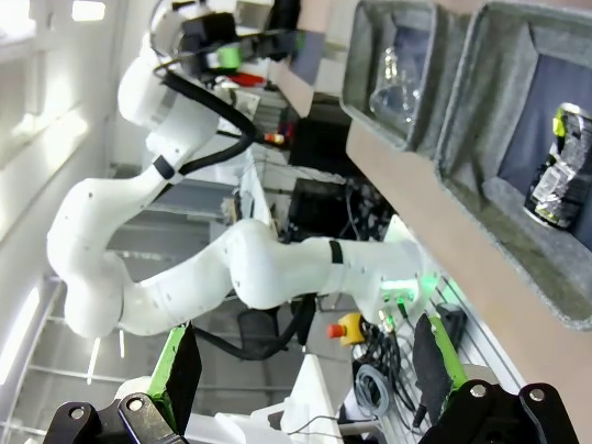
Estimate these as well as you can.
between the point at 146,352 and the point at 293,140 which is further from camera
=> the point at 146,352
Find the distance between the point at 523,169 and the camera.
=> 1.3 feet
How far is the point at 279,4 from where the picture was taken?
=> 5.6 feet
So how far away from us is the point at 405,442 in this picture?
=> 2.5 feet
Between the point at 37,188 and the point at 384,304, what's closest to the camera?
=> the point at 384,304
